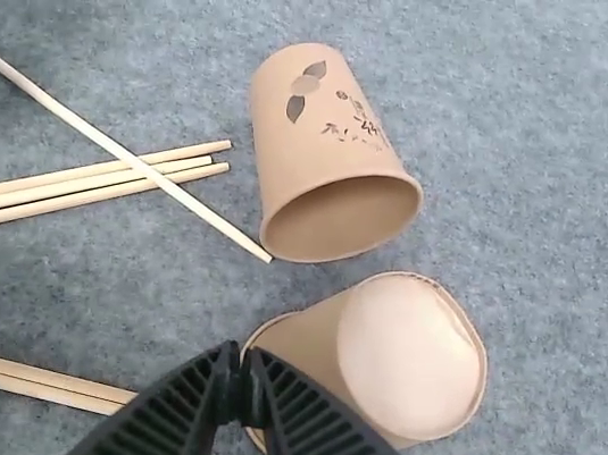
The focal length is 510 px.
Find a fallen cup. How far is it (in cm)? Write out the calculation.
Location: (396, 359)
Endpoints: (322, 301), (478, 407)
Apparent size = √((478 - 322)² + (407 - 301)²) = 189 px
Physical size ≈ 6.0 cm
Distance = focal length · physical size / apparent size = 510 · 6.0 / 189 = 16.2 cm
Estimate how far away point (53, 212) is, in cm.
23.4
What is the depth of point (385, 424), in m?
0.149
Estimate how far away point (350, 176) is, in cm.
19.9
